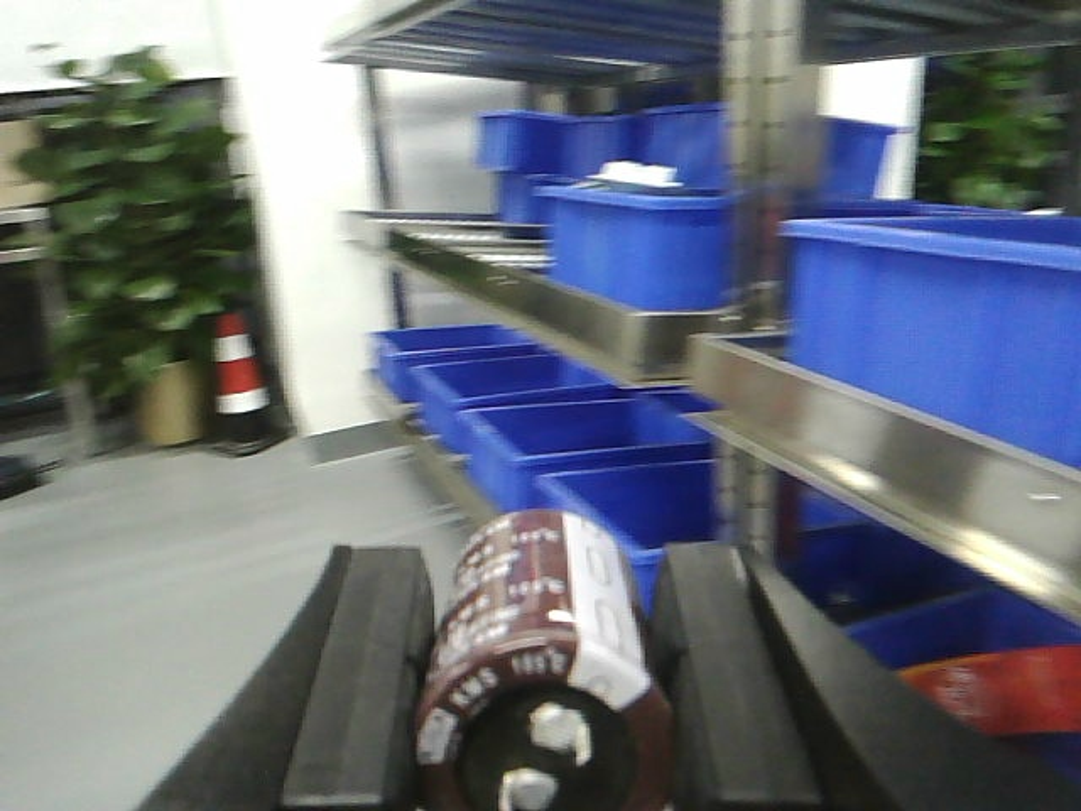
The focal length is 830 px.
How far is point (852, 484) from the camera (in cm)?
80.6
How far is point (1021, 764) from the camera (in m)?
0.071
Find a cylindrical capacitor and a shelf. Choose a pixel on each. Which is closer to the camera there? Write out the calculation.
Cylindrical capacitor: at (541, 649), depth ≈ 9.5 cm
Shelf: at (879, 458), depth ≈ 78.5 cm
Compare the depths: 9.5 < 78.5
Closer to the camera: cylindrical capacitor
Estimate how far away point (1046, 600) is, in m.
0.626
